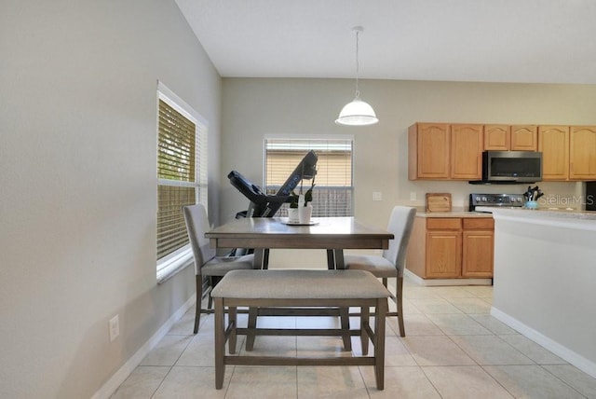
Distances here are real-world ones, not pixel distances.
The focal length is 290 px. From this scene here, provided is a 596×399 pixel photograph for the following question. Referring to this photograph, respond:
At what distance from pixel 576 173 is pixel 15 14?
5471mm

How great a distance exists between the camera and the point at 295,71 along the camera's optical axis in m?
3.81

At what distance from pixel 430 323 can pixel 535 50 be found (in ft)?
10.2

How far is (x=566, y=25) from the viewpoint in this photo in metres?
2.72

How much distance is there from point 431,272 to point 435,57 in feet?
8.25

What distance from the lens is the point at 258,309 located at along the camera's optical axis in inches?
87.5

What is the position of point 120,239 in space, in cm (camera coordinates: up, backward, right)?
(-23, -169, -102)

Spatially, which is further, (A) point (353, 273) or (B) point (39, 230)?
(A) point (353, 273)

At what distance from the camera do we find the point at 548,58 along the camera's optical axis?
3.34m

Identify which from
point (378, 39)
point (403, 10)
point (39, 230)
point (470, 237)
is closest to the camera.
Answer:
point (39, 230)

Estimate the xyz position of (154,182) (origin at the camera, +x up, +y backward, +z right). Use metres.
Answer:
(0.12, -2.10, -1.03)

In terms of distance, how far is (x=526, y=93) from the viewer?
161 inches

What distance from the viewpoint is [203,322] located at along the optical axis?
2502 millimetres

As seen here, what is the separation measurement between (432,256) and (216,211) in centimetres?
276

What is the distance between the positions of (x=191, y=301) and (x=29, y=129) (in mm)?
2212

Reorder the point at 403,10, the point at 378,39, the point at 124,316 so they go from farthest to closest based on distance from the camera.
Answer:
1. the point at 378,39
2. the point at 403,10
3. the point at 124,316

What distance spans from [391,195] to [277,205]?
1.87 meters

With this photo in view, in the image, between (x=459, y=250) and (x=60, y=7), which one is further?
(x=459, y=250)

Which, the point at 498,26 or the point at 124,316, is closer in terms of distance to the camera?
the point at 124,316

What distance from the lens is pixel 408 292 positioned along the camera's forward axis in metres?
3.36

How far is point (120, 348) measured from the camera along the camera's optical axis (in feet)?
5.56

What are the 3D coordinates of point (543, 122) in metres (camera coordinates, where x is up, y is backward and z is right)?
(1.07, -4.11, 3.42)

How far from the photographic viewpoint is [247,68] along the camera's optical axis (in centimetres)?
374
